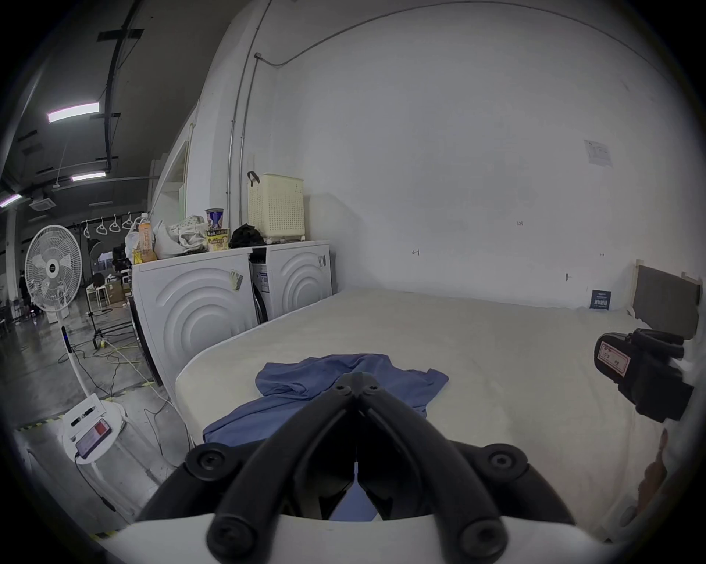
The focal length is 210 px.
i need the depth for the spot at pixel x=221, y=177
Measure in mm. 1481 mm.
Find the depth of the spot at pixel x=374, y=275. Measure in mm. 1489 mm.
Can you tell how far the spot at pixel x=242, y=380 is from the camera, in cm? 47.7 cm.
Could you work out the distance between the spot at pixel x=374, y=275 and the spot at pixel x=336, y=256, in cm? 35.4 cm.
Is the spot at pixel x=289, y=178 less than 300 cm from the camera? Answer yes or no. Yes.
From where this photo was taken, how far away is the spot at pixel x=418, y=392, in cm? 40.5 cm.
